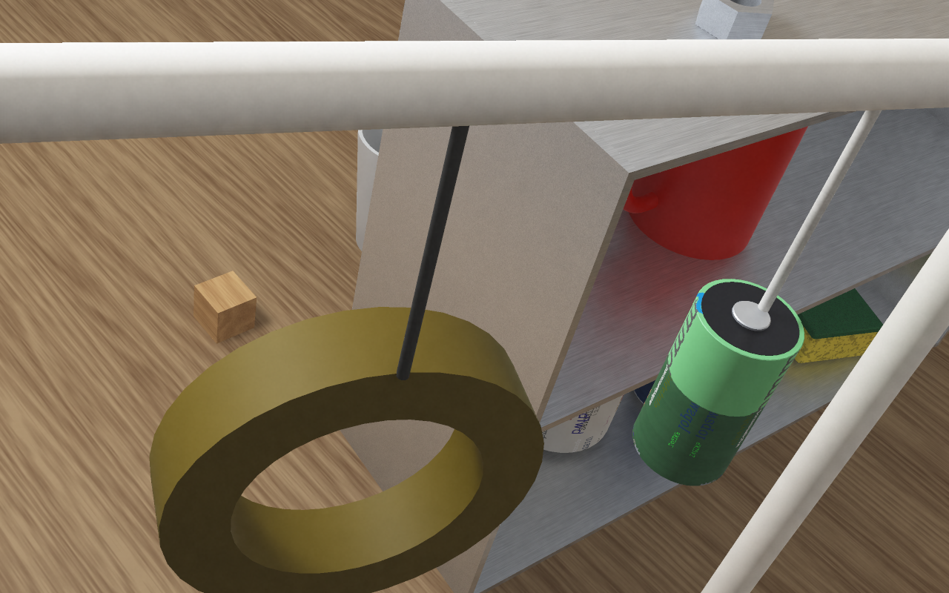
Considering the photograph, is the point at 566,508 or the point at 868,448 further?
the point at 868,448

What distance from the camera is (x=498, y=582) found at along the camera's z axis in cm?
63.6

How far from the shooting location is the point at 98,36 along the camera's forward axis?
3.192 ft

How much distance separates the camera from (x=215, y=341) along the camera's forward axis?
733 millimetres

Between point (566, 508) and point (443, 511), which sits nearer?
point (443, 511)

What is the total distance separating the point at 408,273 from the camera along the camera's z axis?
56.2cm

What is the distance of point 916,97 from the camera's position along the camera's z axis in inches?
9.62

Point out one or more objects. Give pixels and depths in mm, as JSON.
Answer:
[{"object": "battery", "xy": [715, 381], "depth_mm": 298}]

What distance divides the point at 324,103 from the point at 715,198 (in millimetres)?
451

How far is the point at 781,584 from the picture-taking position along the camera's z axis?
68.4 cm

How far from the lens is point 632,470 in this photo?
2.366ft

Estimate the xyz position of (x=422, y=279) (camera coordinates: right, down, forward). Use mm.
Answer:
(-12, -4, 242)

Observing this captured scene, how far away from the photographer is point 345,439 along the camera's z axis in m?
0.696

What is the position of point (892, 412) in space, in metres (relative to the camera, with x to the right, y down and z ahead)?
(0.333, 0.093, 0.825)

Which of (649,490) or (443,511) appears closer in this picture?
(443,511)

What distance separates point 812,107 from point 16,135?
16.6 centimetres

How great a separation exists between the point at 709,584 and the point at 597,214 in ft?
0.566

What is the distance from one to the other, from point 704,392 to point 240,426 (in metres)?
0.133
